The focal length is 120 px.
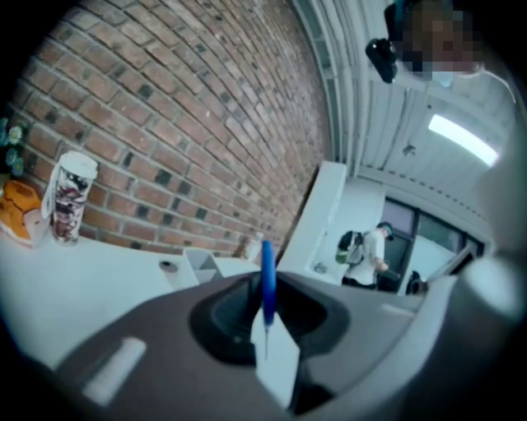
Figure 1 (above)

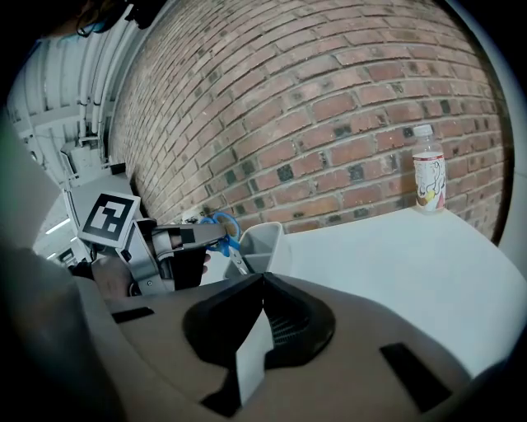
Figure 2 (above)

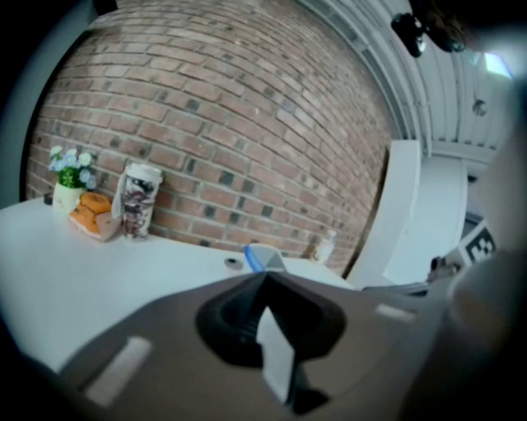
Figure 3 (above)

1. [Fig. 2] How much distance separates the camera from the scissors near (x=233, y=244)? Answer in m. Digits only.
0.20
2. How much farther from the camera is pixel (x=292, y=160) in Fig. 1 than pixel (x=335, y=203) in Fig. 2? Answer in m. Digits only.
0.54
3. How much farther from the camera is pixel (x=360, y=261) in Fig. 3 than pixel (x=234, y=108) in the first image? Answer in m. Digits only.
0.44
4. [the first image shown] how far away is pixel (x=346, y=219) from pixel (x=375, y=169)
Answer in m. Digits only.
1.24
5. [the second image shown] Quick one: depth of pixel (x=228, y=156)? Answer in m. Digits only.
0.37
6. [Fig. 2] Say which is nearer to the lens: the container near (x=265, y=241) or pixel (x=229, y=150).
container near (x=265, y=241)
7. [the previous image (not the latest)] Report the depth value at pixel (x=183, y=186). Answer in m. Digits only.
0.51
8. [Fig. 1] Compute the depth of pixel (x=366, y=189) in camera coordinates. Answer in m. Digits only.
2.00
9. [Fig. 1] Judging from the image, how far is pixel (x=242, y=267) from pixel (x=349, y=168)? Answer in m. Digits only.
2.36
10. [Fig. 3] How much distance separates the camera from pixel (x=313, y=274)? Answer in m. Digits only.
0.45
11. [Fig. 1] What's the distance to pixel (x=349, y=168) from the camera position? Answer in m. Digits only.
1.91
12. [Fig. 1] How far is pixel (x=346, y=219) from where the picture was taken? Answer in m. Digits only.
2.02
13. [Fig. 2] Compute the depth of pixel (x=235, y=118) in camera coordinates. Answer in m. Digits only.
0.31
